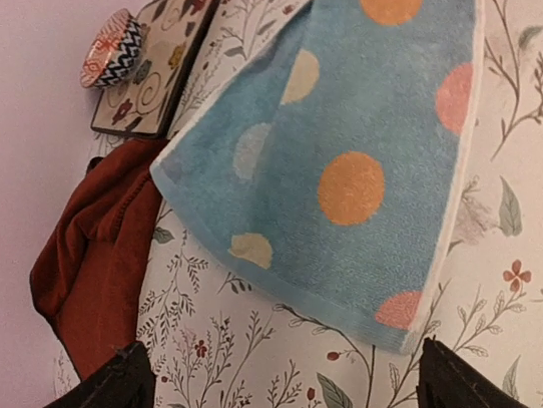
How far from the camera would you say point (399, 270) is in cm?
17.7

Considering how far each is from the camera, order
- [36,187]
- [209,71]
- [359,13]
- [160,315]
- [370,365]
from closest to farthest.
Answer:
[370,365] < [359,13] < [160,315] < [209,71] < [36,187]

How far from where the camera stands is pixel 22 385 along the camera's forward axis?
0.403 m

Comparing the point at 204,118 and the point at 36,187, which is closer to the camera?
the point at 204,118

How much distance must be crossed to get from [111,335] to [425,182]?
0.322 meters

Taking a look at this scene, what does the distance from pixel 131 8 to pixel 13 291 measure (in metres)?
0.477

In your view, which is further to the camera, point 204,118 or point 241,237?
point 204,118

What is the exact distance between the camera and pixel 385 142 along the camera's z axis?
7.62 inches

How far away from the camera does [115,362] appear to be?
8.0 cm

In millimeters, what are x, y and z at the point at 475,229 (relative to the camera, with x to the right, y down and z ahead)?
(106, 14, 156)

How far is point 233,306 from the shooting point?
243 millimetres

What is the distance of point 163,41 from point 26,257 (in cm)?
36.0

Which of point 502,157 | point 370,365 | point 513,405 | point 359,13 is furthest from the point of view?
point 359,13

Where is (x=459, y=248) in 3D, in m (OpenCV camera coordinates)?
(0.098, 0.024, 0.160)

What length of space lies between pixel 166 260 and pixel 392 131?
22.1 centimetres

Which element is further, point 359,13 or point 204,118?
point 204,118

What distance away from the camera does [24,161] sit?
1.284 ft

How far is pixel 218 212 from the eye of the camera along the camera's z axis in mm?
261

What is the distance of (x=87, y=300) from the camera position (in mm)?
383

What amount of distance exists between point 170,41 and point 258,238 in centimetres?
28.5

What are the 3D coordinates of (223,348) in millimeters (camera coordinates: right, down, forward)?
(-36, 109, 241)

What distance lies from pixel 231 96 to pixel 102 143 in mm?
278

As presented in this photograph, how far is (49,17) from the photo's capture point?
37.1 centimetres
